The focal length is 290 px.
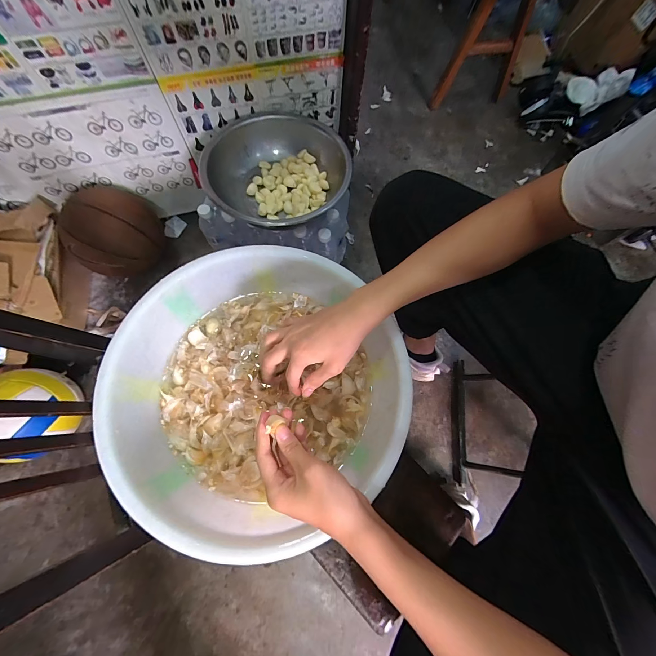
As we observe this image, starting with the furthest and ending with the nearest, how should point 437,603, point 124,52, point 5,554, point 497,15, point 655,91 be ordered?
point 497,15, point 655,91, point 5,554, point 124,52, point 437,603

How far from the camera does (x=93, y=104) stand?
24.35 inches

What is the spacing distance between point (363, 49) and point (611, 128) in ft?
3.299

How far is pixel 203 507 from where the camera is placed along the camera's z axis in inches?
14.47

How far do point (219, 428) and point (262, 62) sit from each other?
0.753 m

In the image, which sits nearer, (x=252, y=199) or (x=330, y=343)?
(x=330, y=343)

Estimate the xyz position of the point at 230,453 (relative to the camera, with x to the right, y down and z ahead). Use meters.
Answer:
(-0.141, 0.183, 0.420)

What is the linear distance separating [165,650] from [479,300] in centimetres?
93.0

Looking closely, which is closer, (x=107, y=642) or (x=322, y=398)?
(x=322, y=398)

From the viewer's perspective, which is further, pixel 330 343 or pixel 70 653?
pixel 70 653

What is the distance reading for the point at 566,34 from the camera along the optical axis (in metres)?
1.203

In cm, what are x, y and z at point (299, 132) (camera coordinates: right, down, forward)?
(-7.2, -49.8, 73.3)

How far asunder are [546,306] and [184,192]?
96.0 cm

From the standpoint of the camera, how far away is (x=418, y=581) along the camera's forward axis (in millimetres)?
243

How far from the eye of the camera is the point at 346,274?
432mm

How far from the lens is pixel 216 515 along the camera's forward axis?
360mm

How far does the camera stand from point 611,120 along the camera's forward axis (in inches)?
39.37

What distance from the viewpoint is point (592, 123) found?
1.023 m

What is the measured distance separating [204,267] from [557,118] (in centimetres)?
145.1

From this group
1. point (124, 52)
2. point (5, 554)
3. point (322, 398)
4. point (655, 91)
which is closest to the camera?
point (322, 398)

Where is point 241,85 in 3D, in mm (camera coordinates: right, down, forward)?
(-199, -556, 661)

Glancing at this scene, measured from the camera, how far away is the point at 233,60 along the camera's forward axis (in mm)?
609

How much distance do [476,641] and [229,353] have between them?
41.6 cm
